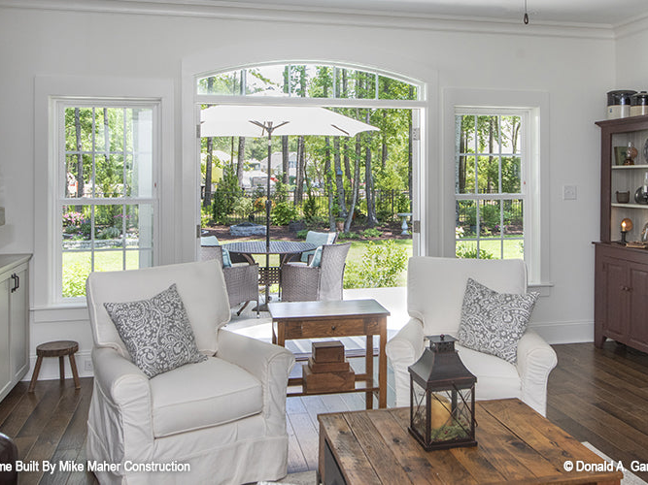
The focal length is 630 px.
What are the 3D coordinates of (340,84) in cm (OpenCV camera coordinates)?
(15, -141, 561)

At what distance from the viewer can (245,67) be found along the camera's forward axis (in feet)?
15.9

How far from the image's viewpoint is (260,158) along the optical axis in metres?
10.4

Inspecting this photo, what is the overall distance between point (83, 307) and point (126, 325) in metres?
1.90

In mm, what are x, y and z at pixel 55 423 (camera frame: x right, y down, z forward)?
(-1568, 1060, 3715)

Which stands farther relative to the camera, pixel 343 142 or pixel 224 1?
pixel 343 142

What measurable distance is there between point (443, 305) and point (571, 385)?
4.29 ft

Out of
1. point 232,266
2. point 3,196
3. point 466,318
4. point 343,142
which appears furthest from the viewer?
point 343,142

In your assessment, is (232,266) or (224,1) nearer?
(224,1)

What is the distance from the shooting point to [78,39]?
462cm

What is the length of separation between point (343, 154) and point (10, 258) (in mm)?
6905

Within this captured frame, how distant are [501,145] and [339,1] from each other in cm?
188

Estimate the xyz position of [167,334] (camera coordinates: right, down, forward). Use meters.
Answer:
(-0.75, 0.44, 3.04)

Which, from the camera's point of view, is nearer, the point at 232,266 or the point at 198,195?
the point at 198,195

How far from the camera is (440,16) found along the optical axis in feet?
16.6

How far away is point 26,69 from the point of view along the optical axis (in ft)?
15.0

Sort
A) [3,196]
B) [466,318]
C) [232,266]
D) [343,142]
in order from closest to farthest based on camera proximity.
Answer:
1. [466,318]
2. [3,196]
3. [232,266]
4. [343,142]

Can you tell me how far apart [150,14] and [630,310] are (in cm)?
437

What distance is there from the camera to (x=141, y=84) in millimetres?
4698

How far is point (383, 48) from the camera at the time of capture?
5044 mm

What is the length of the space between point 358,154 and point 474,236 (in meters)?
5.27

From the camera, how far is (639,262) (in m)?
4.81

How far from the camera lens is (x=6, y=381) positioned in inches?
157
